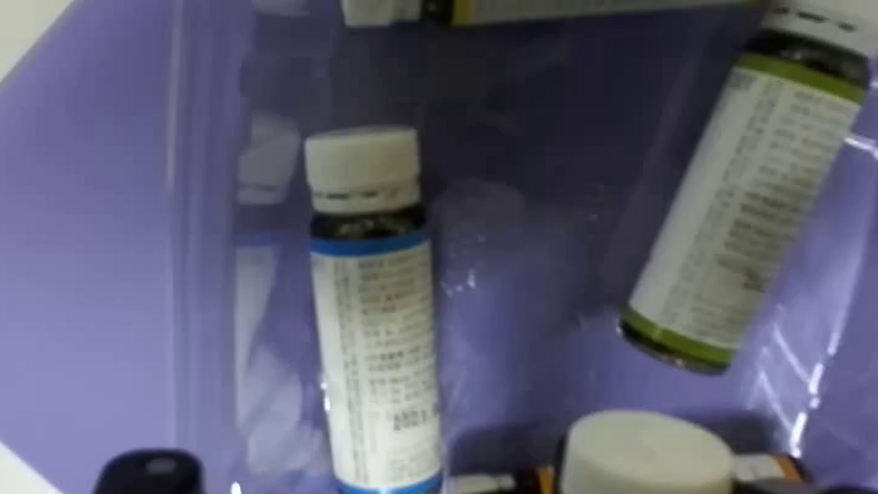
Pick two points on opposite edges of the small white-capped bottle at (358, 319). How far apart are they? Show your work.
Physical span ≈ 2.4 cm
Opposite edges: (317, 322), (434, 314)
Span in the image = √((434 − 317)² + (322 − 314)²) = 117 px
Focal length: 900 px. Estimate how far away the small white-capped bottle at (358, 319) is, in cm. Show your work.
Depth = focal length × physical span / span in the image = 900 × 2.4 / 117 = 18.5 cm
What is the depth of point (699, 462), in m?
0.133
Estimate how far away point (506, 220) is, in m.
0.193
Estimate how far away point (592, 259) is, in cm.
19.6
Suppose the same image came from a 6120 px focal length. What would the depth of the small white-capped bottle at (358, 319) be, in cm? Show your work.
Depth = focal length × physical span / span in the image = 6120 × 2.4 / 117 = 125.5 cm
